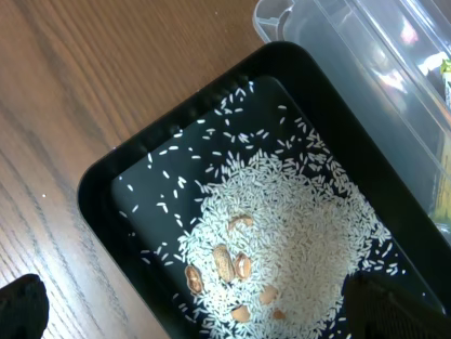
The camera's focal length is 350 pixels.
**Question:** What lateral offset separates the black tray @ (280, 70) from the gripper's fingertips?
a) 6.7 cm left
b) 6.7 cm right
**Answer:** b

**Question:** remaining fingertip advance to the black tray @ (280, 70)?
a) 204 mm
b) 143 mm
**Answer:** a

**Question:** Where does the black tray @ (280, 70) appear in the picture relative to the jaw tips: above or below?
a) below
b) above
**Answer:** b

